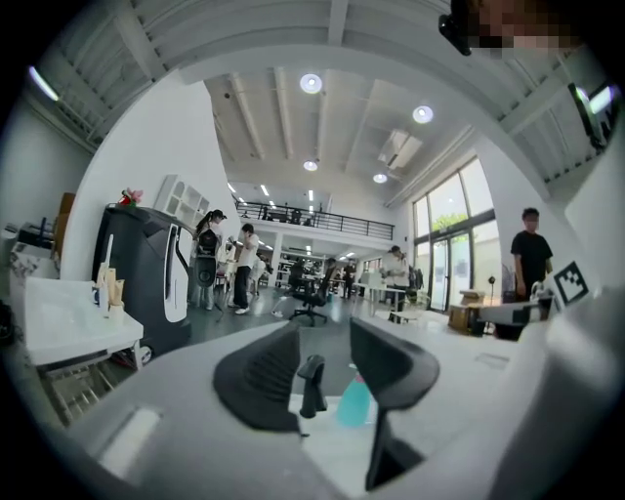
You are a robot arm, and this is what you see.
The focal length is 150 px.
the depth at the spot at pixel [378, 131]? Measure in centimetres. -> 413.9 centimetres.
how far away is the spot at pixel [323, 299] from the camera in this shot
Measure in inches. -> 89.4 inches.
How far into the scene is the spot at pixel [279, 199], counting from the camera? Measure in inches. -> 320.6 inches.
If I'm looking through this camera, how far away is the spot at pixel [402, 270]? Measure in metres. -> 2.533 metres.
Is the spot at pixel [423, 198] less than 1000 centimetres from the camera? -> Yes.
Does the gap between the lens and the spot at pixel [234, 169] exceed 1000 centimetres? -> No.
